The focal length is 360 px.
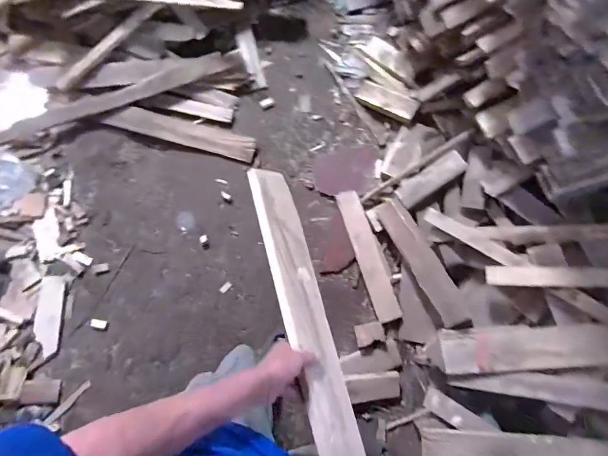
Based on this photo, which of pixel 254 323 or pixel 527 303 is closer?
pixel 527 303

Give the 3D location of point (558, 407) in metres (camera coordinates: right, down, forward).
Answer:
(0.789, 0.556, 1.070)

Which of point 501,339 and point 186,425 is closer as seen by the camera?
point 186,425

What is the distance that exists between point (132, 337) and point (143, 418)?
1.139 metres

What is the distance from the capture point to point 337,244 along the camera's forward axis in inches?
56.27

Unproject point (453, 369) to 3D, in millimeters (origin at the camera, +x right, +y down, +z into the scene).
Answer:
(484, 457, 1138)

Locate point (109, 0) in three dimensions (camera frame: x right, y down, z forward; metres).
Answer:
(-0.758, -0.894, 1.459)

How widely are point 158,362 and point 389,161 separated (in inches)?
47.26

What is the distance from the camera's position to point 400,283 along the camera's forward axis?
1380 mm

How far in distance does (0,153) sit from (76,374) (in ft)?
3.180

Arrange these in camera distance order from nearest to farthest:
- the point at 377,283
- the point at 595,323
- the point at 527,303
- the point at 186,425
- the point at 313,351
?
the point at 186,425 → the point at 313,351 → the point at 595,323 → the point at 527,303 → the point at 377,283

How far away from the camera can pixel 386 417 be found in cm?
127.4

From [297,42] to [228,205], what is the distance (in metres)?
0.838

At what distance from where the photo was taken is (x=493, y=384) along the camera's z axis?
1.118 meters

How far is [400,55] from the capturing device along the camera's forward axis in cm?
152.7

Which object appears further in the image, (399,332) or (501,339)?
(399,332)

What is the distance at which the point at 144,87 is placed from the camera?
1.536 meters

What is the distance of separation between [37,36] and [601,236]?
87.46 inches

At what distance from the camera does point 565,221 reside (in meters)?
1.145

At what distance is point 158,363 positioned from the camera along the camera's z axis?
138.7 centimetres

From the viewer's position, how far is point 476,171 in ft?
4.265

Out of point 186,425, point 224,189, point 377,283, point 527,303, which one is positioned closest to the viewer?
point 186,425

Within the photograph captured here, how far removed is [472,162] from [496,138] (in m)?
0.154
